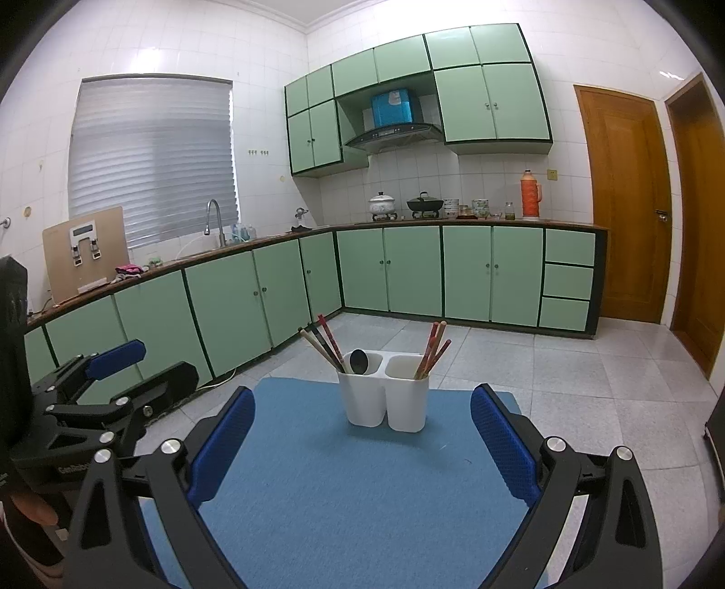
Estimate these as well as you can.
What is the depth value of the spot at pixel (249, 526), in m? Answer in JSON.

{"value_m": 0.272}

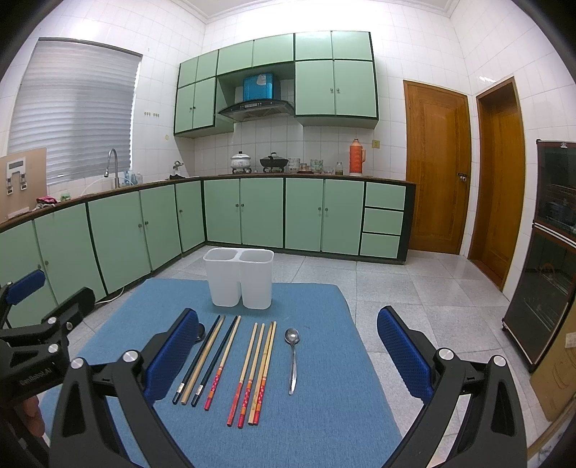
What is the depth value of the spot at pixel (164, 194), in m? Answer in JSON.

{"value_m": 1.699}

